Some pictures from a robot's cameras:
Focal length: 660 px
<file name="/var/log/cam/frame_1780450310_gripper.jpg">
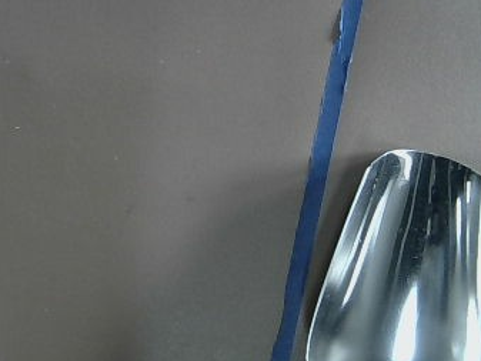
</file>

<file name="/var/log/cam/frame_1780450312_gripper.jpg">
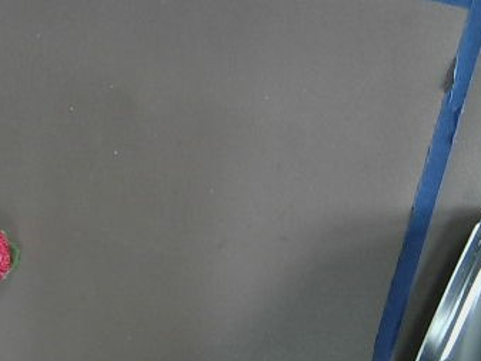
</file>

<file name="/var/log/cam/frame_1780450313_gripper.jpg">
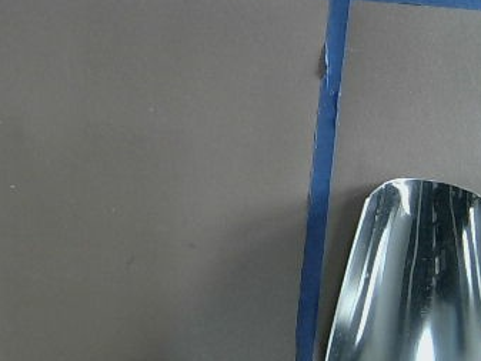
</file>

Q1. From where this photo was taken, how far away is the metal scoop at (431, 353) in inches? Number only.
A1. 12.7

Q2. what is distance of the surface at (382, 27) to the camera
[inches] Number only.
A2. 13.3

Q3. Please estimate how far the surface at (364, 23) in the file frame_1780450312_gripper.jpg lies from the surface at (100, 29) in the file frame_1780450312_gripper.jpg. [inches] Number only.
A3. 5.2

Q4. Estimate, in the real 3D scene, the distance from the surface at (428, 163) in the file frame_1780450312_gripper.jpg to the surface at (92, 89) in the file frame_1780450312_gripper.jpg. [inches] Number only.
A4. 6.9

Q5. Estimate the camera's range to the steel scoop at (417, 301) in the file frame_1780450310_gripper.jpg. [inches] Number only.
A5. 13.1

